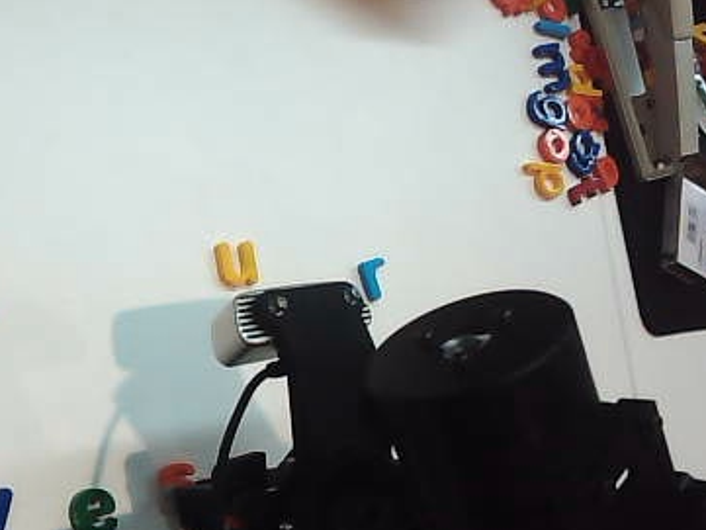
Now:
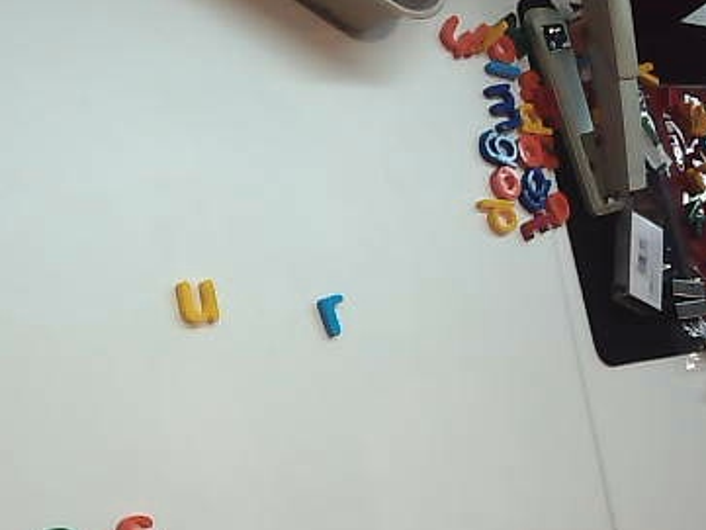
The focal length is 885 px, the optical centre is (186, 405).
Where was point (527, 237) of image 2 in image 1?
[574, 202]
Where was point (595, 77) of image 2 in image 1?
[648, 37]
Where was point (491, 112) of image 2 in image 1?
[540, 72]
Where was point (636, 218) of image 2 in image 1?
[686, 184]
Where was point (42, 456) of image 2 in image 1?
[78, 416]
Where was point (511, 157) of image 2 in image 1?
[559, 119]
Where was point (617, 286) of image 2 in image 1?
[664, 254]
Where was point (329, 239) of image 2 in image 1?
[371, 201]
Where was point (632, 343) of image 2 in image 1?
[678, 312]
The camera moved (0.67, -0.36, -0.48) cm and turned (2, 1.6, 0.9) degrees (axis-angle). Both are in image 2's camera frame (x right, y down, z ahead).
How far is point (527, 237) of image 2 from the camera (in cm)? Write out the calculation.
Same point in image 1: (574, 202)
Lens distortion: small
Corrected for the turn = (574, 202) rotated by (-2, -1.6, -0.9) degrees = (539, 231)
Parallax in x = 539 - 527 = 12 px
Pixels from centre = 539 - 186 = 353 px
Depth = (focal length · move right - pixels from centre · move ahead) / parallax = (885 · 0.67 - 353 · (-0.48)) / 12 = (592.95 - (-169.44)) / 12 = 762.39 / 12 = 63.5 cm
